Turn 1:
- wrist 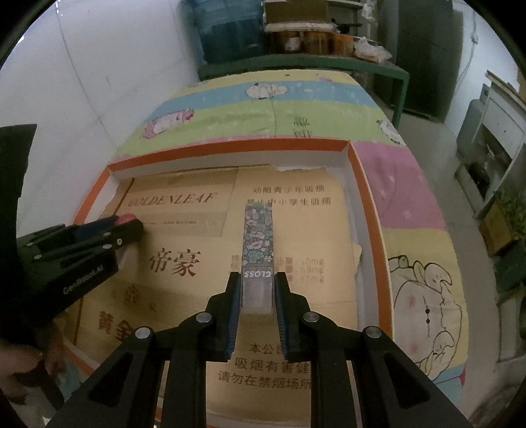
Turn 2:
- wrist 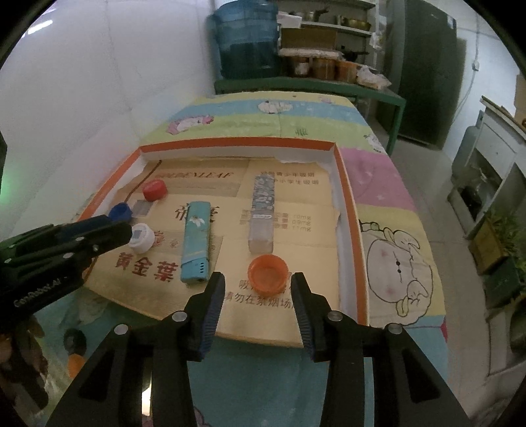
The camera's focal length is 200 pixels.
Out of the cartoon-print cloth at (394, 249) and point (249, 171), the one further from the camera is point (249, 171).
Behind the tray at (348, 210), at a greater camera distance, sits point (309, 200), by 0.04 m.
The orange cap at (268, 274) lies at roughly 0.15 m from the camera.
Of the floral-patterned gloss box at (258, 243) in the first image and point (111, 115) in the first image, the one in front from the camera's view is the floral-patterned gloss box at (258, 243) in the first image.
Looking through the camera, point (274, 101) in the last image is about 0.46 m away.
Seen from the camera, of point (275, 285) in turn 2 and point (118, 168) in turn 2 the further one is point (118, 168) in turn 2.
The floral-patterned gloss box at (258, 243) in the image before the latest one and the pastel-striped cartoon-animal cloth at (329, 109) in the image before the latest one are 0.27 m apart.
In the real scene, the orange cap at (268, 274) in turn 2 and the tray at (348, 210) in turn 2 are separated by 0.09 m, point to point.
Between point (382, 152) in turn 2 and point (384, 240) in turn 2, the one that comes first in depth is point (384, 240) in turn 2.
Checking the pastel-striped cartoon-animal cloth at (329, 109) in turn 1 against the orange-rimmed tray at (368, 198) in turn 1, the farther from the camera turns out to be the pastel-striped cartoon-animal cloth.
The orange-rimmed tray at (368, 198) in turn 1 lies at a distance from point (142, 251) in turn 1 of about 0.19 m.
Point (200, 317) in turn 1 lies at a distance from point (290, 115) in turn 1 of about 0.28 m.
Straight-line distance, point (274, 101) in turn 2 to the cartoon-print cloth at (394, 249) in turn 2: 0.46 m.
